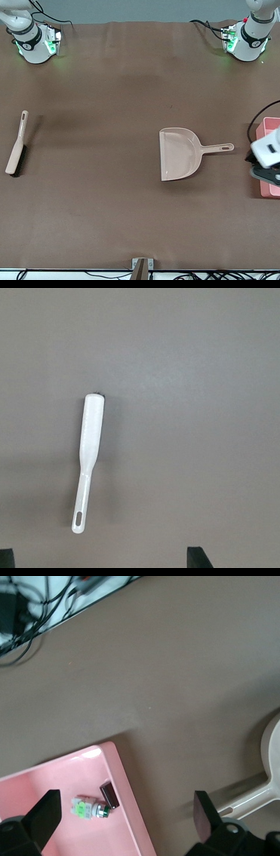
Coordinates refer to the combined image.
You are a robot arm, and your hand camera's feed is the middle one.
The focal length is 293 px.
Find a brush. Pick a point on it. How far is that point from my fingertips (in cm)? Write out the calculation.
Where the fingertips would meet: pixel (101, 552), depth ≈ 16.4 cm
Brush: pixel (86, 460), depth ≈ 59.2 cm
Ahead = object depth − fingertip depth = 59.2 − 16.4 = 42.8 cm
Right of the fingertips ≈ -5.8 cm
Down from the fingertips ≈ -3.1 cm
Total distance = √(ahead² + right² + down²) = √(42.8² + (-5.8)² + (-3.1)²) = 43.3 cm
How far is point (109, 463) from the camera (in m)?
0.640
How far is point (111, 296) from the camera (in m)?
0.595
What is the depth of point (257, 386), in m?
0.624
